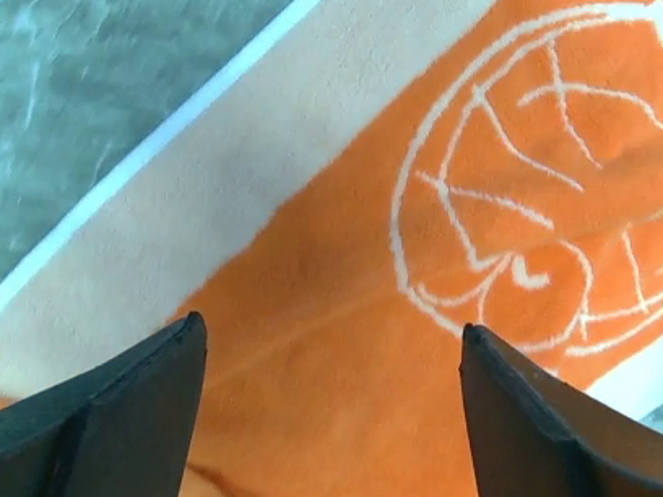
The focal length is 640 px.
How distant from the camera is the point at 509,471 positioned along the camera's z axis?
0.101 meters

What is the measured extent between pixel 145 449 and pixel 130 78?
0.139 m

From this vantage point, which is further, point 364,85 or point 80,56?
point 364,85

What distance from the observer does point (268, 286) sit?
0.823ft

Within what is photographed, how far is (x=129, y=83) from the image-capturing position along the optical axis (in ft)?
0.694

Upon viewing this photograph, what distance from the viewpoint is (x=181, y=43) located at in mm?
213

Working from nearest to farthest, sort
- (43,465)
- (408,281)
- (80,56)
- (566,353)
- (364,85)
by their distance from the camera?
(43,465), (80,56), (364,85), (408,281), (566,353)

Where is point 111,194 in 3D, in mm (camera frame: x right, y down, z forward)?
(-75, -19, 222)

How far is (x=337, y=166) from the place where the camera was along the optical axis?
24.6 cm

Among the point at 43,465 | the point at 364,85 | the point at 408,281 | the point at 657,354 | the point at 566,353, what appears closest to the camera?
the point at 43,465

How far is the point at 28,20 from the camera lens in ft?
0.643

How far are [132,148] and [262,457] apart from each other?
14.4 centimetres

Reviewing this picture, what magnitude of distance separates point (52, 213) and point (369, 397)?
6.05 inches

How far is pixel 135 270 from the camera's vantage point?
23.4cm

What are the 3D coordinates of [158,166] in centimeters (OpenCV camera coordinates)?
(-6.0, -2.8, 22.4)

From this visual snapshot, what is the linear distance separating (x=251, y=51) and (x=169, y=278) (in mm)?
87

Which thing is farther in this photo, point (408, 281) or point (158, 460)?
point (408, 281)

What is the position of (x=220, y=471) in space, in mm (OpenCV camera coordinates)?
(-48, 96, 272)

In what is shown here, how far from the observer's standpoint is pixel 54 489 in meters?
0.079

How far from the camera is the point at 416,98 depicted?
9.74 inches

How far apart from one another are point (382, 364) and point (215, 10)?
16.1 centimetres

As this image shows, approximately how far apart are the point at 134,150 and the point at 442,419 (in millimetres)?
187

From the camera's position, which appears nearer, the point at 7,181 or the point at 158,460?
the point at 158,460
